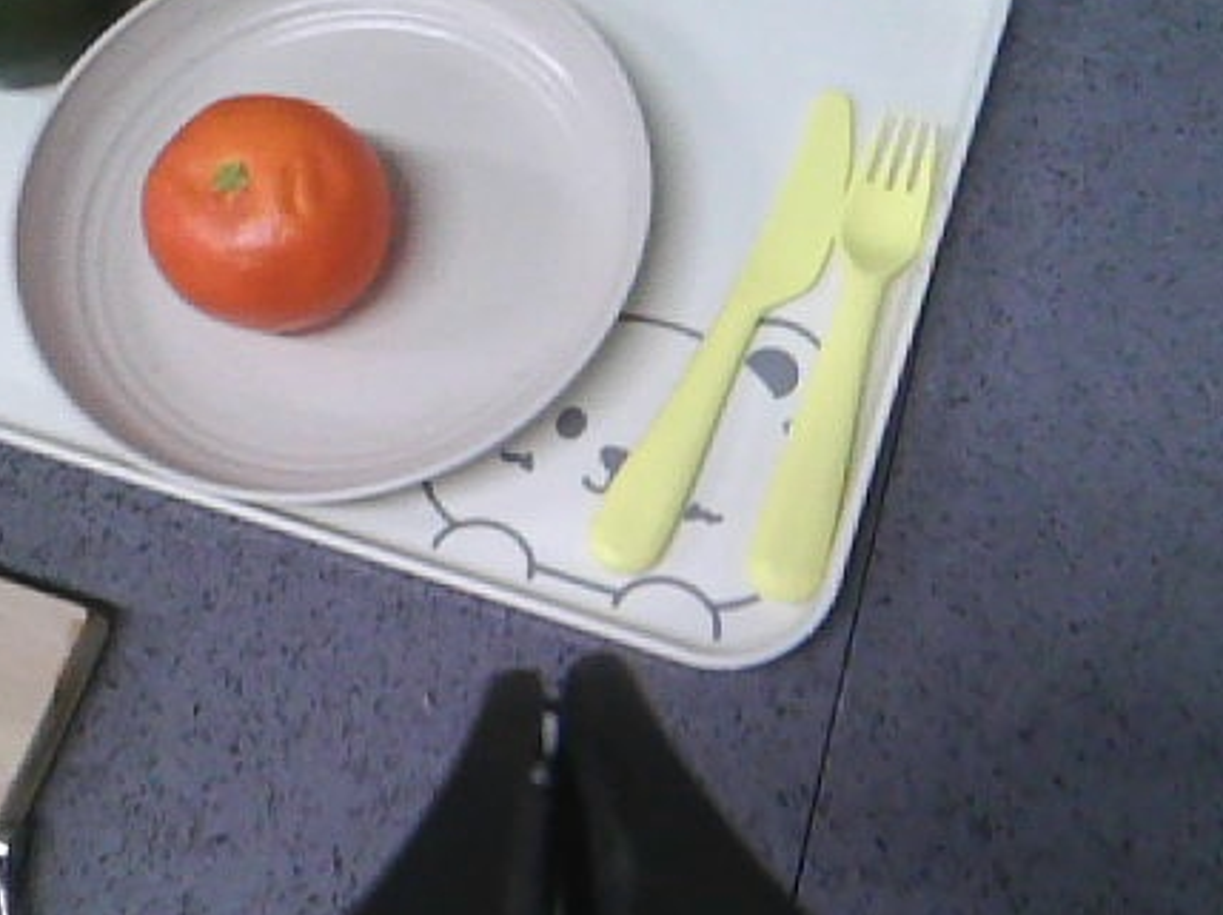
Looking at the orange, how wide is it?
Something like 2.8 inches.
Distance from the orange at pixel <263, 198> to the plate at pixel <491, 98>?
4.2 inches or so.
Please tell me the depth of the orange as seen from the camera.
Estimated at 15.3 inches.
